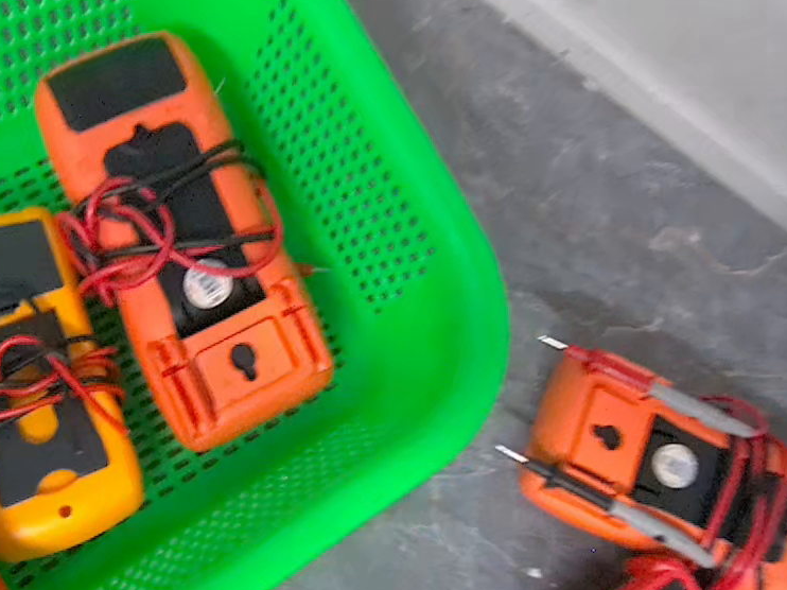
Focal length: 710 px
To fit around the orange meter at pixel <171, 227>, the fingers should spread 8.8 centimeters.
